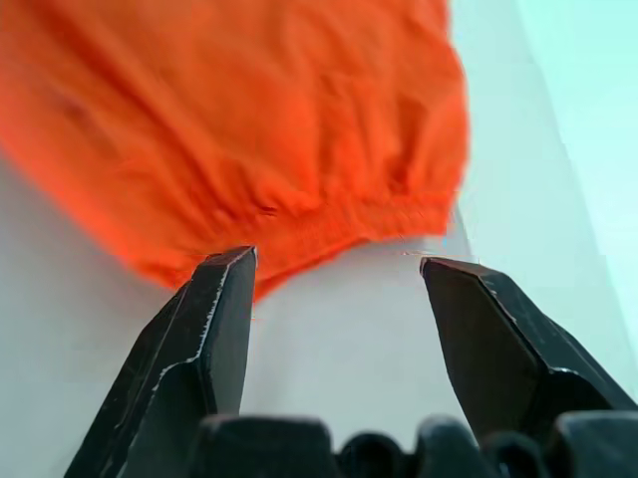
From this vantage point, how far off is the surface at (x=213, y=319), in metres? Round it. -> about 0.06 m
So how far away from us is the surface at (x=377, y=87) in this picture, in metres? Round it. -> about 0.28 m
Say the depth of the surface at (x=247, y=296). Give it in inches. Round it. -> about 3 in
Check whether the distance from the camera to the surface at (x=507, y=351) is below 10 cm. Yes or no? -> yes
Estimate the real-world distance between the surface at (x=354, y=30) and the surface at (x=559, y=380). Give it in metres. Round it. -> about 0.28 m
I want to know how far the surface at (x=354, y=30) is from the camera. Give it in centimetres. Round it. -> about 29 cm
